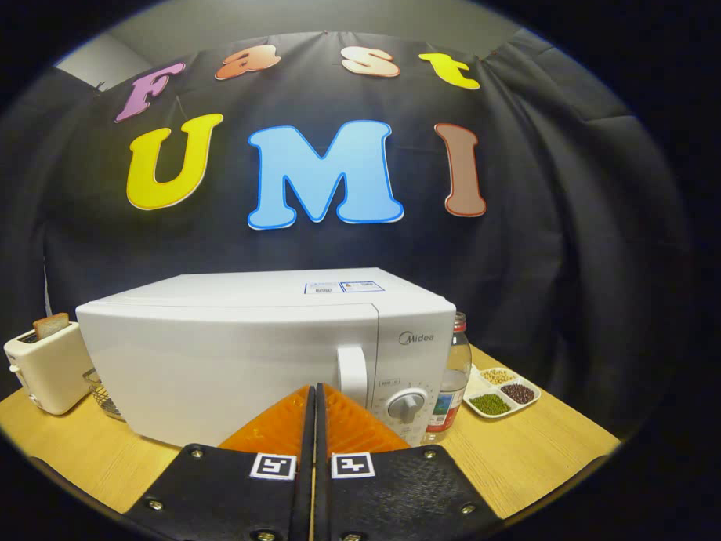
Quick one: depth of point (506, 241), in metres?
0.643m
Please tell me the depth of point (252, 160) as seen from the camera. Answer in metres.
0.517m
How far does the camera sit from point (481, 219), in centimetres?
62.7cm
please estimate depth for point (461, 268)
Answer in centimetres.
63.0cm
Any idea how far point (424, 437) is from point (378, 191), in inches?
21.2in
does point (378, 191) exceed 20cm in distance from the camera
yes
